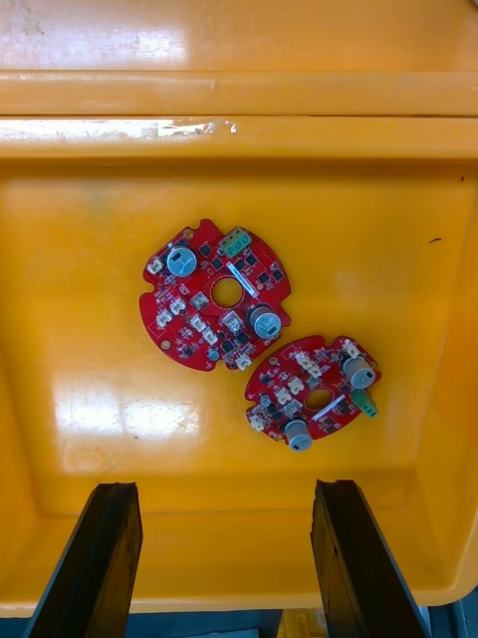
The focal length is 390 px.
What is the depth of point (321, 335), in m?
0.261
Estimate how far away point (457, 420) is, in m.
0.255
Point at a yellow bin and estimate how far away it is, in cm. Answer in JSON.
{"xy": [362, 154], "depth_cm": 16.0}
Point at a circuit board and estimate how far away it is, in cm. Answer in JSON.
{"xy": [181, 313], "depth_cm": 23.7}
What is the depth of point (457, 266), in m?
0.246
